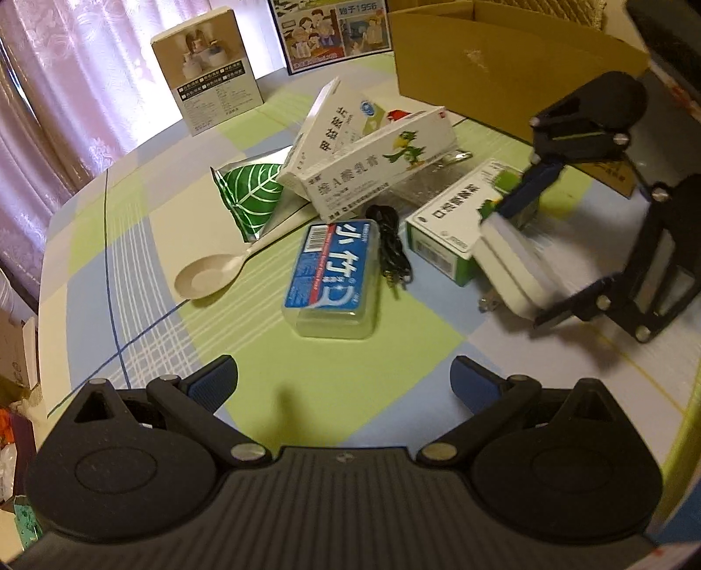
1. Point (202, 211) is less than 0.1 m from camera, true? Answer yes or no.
no
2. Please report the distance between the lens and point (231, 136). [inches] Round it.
16 in
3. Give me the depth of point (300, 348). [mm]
211 mm
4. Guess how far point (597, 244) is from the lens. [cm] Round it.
21 cm
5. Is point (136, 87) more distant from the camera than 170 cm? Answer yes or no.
no
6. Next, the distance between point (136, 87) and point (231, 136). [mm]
1013 mm
